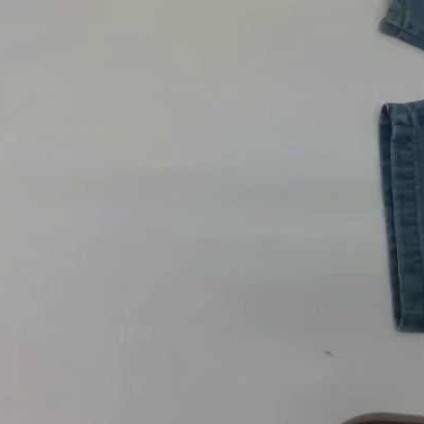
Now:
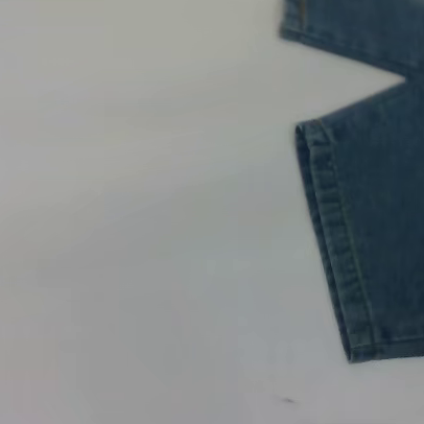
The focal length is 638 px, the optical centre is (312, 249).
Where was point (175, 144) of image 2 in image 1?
[267, 106]
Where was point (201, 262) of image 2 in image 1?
[268, 213]
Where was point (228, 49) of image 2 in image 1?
[330, 35]
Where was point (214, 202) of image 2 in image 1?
[292, 161]
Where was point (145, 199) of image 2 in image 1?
[229, 148]
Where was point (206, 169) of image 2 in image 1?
[290, 132]
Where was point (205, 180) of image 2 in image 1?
[287, 141]
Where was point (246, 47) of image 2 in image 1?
[348, 36]
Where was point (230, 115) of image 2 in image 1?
[321, 90]
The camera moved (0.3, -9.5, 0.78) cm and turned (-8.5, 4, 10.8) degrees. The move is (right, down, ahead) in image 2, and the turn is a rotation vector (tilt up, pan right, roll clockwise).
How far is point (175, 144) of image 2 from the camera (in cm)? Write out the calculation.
Same point in image 1: (267, 106)
Lens distortion: small
Without the rotation = (267, 106) rotated by (8.5, -4, -10.8) degrees = (182, 17)
Shift in y = 17 − 144 = -127 px
Pixels from centre = 17 − 249 = -232 px
Depth = (focal length × move down − pixels from centre × move ahead) / shift = (638 × (-9.5) − (-232) × 0.78) / (-127) = (-6061 − (-180.96)) / (-127) = -5880.04 / (-127) = 46.3 cm
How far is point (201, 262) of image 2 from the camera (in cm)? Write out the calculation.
Same point in image 1: (268, 213)
Lens distortion: small
Without the rotation = (268, 213) rotated by (8.5, -4, -10.8) degrees = (207, 130)
Shift in y = 130 − 262 = -132 px
Pixels from centre = 130 − 249 = -119 px
Depth = (focal length × move down − pixels from centre × move ahead) / shift = (638 × (-9.5) − (-119) × 0.78) / (-132) = (-6061 − (-92.82)) / (-132) = -5968.18 / (-132) = 45.2 cm
